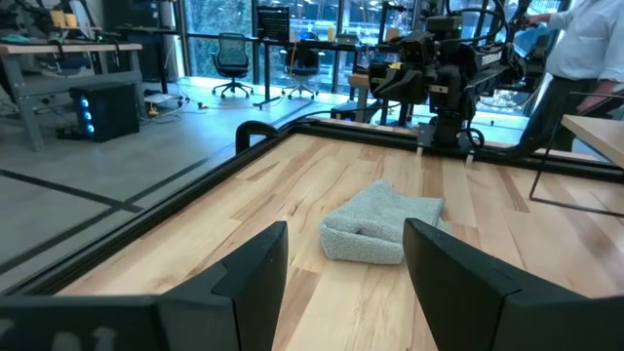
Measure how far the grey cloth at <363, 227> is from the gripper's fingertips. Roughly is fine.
27 centimetres
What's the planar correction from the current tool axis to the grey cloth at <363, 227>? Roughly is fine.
4 centimetres right; 12 centimetres down
